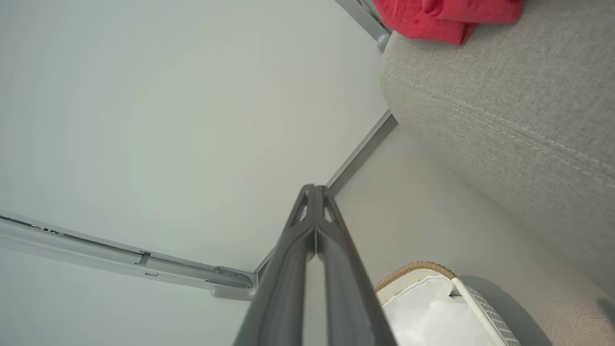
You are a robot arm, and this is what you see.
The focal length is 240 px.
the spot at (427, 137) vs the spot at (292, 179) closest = The spot at (427, 137)
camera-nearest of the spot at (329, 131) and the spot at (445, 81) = The spot at (445, 81)
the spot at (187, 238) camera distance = 81.4 cm
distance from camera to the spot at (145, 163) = 63.0 cm
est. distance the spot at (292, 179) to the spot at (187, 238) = 41.8 cm
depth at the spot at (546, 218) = 18.1 cm
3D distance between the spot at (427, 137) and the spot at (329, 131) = 39.7 cm
